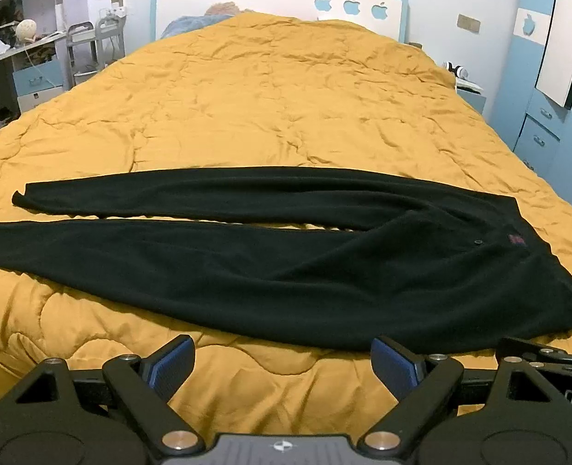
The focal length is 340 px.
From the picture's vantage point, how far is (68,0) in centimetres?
151.2

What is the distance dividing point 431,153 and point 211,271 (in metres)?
0.599

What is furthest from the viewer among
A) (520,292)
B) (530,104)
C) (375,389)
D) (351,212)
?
(530,104)

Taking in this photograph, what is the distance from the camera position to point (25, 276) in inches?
11.57

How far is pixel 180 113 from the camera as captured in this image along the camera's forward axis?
0.828 meters

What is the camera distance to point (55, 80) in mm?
1633

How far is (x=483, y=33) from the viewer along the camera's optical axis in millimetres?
1759

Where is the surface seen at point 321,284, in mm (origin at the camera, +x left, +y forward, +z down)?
(-38, 364, 55)

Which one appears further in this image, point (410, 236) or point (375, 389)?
point (410, 236)

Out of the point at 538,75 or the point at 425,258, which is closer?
the point at 425,258

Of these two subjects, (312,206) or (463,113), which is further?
(463,113)

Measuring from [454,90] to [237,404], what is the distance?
166.2cm

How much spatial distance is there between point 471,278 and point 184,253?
34.5 cm

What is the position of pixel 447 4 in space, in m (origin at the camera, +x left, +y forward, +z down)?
(-1.041, 1.671, -1.494)

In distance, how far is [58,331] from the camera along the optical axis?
267 millimetres

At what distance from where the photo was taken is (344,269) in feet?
1.252

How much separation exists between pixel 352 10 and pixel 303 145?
1.612 meters

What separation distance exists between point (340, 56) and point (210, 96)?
29.22 inches

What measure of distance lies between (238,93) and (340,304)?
2.711 feet

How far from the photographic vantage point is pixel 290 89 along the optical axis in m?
1.029

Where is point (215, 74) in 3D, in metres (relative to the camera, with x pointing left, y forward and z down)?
(0.253, 1.148, -0.585)

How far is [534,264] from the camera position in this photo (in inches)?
15.25

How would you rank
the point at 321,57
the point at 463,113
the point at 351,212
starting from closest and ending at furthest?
1. the point at 351,212
2. the point at 463,113
3. the point at 321,57
